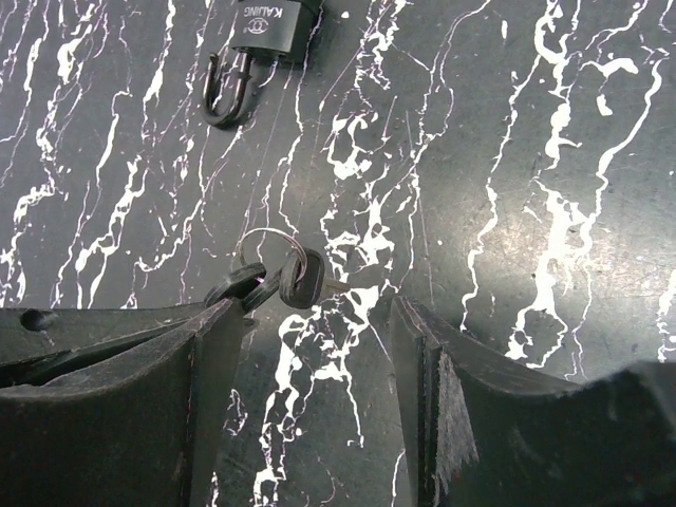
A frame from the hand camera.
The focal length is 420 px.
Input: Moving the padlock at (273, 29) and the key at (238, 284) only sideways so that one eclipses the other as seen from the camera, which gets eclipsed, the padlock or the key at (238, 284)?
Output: the padlock
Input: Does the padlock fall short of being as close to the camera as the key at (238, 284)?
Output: yes
